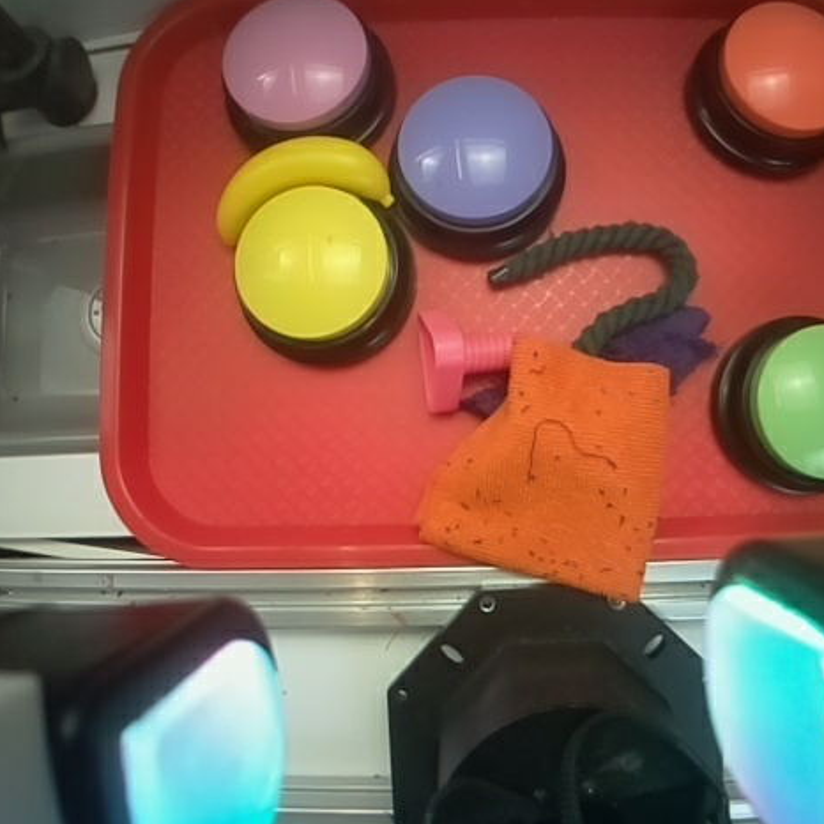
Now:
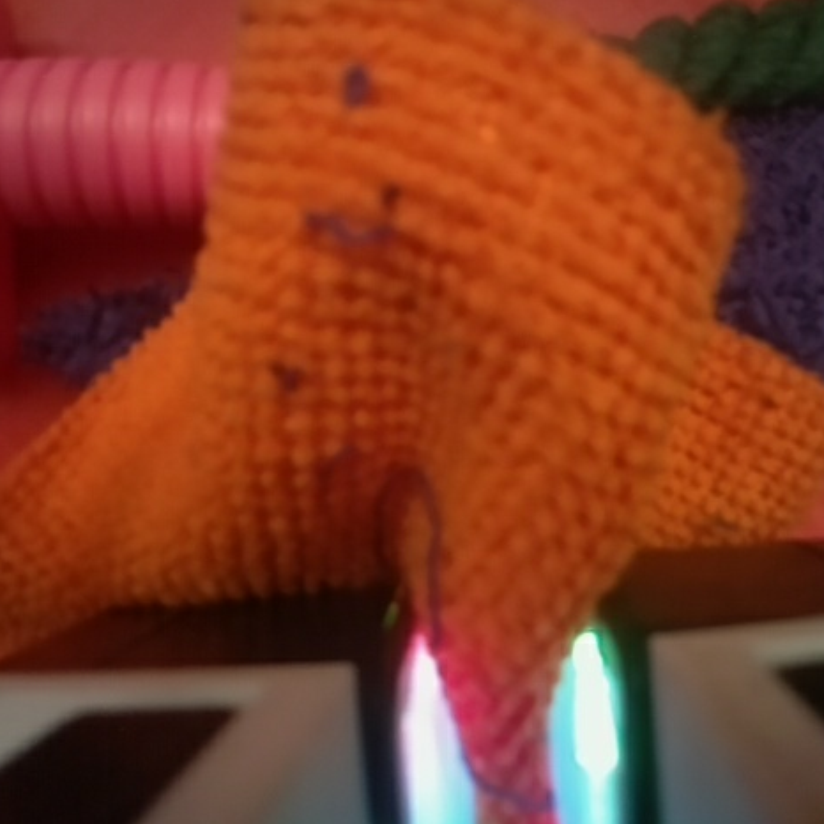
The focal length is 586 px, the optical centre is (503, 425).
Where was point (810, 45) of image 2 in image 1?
[656, 304]
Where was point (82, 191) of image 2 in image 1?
[492, 362]
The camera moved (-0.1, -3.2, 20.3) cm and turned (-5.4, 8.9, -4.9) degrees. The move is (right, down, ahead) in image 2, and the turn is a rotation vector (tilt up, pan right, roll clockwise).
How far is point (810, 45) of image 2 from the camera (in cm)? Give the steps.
Same point in image 1: (656, 304)
Lens distortion: too large to triangulate
Depth by eye ≈ 6.2 cm
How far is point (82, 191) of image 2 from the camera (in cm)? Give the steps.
Same point in image 1: (492, 362)
Lens distortion: too large to triangulate
Depth by eye ≈ 5.4 cm
